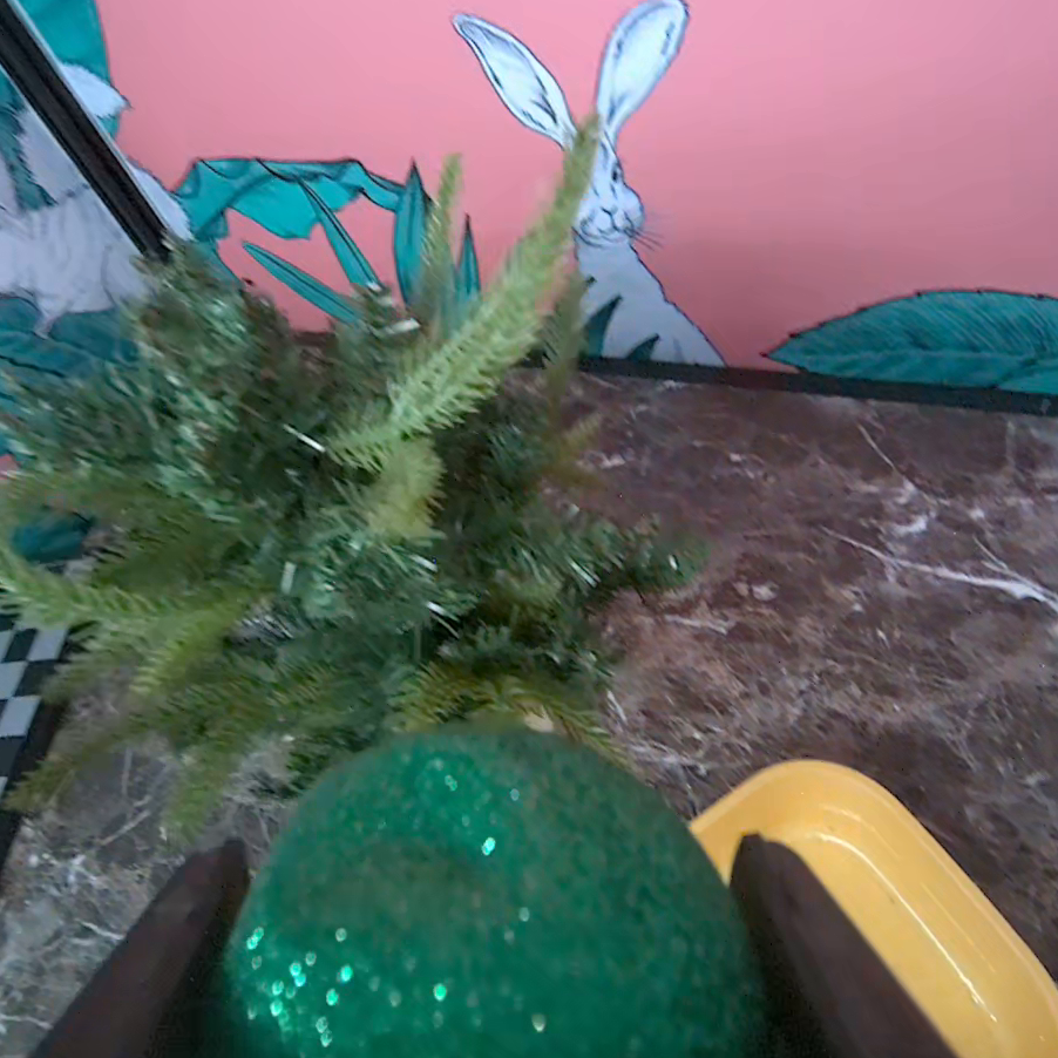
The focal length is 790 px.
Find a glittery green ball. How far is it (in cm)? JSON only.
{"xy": [489, 954], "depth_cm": 6.5}
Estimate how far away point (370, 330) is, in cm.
26.7
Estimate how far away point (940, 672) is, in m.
0.473
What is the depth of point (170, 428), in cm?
25.3
